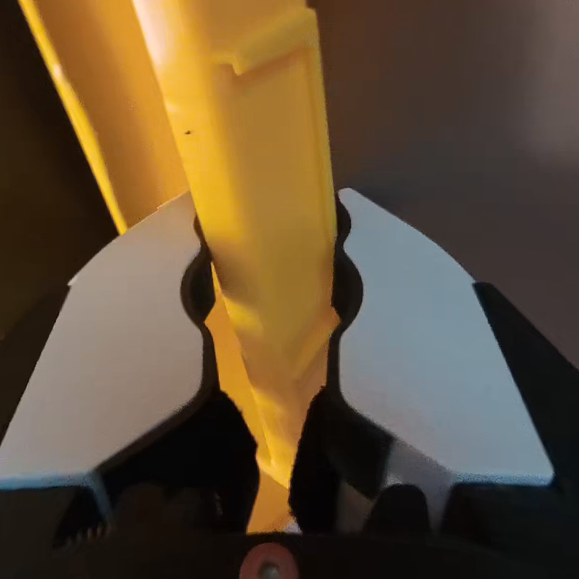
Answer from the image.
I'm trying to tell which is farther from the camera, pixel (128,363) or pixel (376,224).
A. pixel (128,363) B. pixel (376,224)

B.

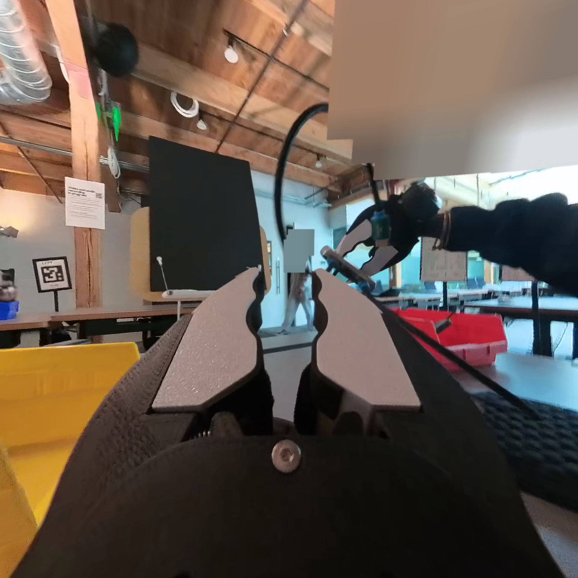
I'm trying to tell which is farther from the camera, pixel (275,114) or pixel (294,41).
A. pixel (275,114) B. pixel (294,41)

A.

